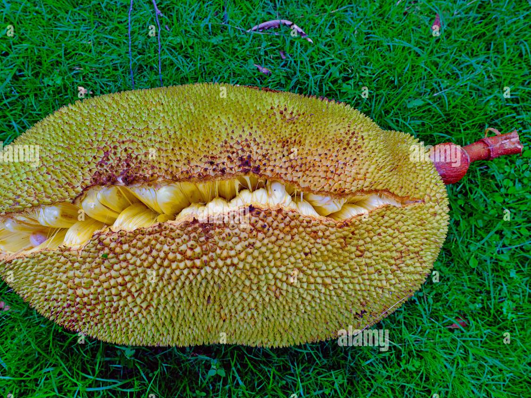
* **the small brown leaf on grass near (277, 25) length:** 80 millimeters
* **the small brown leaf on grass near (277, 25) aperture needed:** 12 millimeters
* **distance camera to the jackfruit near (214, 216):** 367 millimeters
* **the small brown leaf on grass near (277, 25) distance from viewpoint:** 546 millimeters
